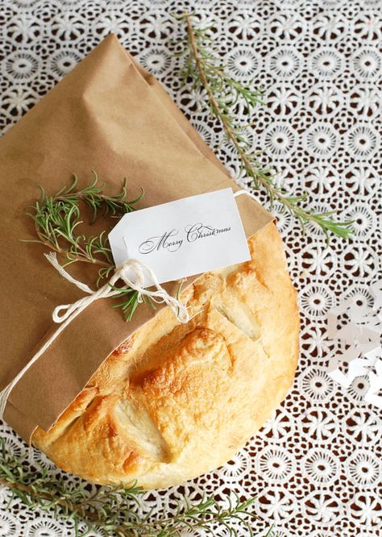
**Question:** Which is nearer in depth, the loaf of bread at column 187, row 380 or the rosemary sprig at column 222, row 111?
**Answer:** the loaf of bread

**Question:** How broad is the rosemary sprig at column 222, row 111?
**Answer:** ~0.039m

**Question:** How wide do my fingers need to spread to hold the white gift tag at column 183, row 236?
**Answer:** ~0.050m

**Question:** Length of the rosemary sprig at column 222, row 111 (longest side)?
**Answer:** ~0.214m

